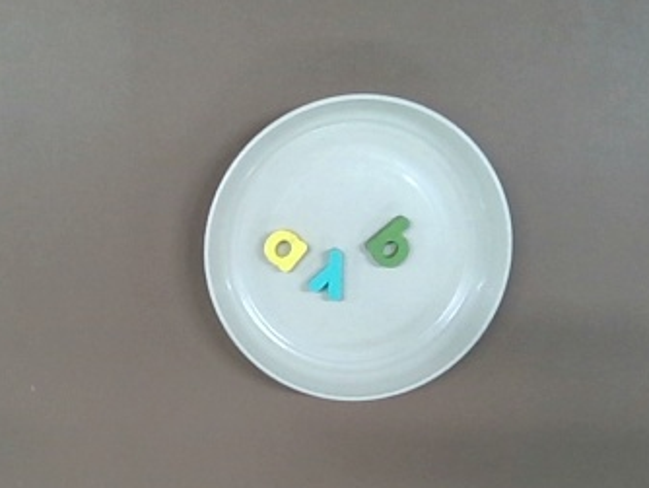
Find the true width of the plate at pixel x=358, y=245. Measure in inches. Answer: 7.8 in
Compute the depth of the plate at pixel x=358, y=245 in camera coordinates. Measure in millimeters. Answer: 502 mm
